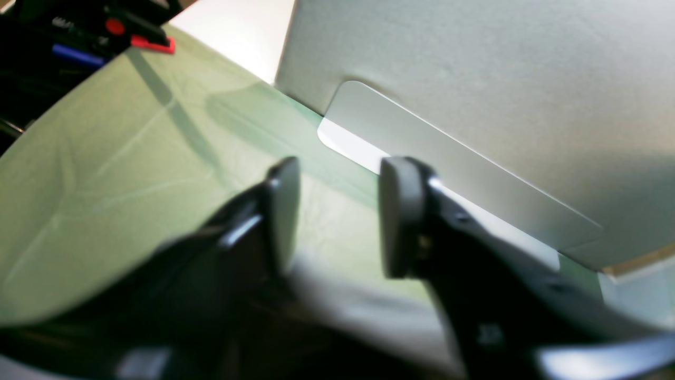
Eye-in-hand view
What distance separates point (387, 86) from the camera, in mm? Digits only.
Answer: 423
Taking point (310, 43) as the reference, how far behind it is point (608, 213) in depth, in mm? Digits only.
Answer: 68
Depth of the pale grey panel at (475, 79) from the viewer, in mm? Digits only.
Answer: 379
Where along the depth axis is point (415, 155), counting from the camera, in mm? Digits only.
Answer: 506
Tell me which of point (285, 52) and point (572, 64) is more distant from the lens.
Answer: point (285, 52)
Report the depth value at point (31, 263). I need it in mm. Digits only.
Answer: 268
